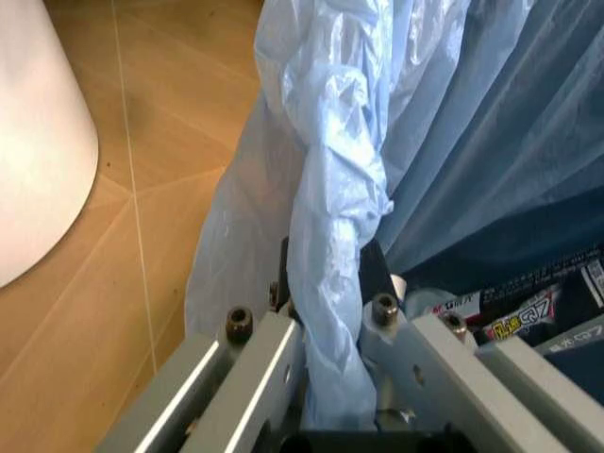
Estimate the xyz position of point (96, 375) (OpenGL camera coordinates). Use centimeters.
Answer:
(-25.9, -14.1, -38.6)

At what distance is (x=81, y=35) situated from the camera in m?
0.613

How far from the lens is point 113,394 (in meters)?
0.381

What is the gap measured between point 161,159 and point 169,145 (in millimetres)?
26

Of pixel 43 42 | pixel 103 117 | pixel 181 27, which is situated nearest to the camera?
pixel 43 42

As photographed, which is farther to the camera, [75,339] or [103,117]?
[103,117]

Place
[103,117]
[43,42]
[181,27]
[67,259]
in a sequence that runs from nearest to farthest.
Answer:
1. [43,42]
2. [67,259]
3. [103,117]
4. [181,27]

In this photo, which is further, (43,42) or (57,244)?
(57,244)

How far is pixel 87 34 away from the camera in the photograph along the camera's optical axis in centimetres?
61.7

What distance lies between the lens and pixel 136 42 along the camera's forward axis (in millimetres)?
625

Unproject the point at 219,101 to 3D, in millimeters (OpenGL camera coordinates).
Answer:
(-156, 185, -594)

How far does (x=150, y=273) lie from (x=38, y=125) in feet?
0.620

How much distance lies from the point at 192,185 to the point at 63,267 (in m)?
0.202

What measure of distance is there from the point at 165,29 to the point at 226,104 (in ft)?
0.690

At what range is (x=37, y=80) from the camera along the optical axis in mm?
348

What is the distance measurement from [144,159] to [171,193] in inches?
2.88

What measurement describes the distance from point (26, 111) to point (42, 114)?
0.94 inches

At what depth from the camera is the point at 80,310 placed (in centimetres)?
41.3

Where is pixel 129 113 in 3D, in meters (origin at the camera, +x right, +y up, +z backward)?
(-0.309, 0.156, -0.553)

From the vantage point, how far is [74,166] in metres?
0.429

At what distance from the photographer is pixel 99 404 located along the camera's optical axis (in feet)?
1.227

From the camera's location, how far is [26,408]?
36.3cm

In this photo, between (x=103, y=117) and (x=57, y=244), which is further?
(x=103, y=117)
